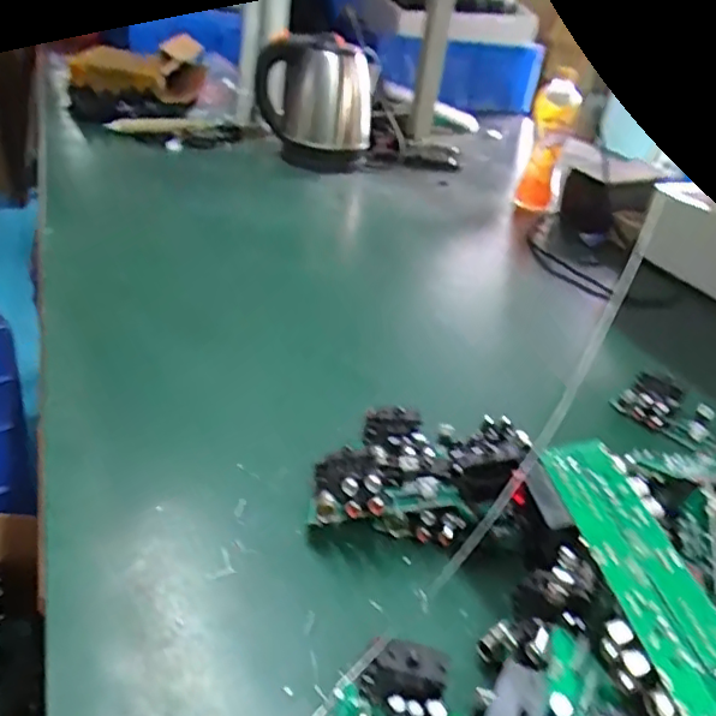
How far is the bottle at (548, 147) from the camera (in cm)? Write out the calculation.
Edges: (568, 67), (524, 209)
Physical span ≈ 23.9 cm
Span in pixels = √((568 - 524)² + (209 - 67)²) = 149 px
Focal length ≈ 670 px
Depth = focal length × physical span / span in pixels = 670 × 23.9 / 149 = 107.5 cm
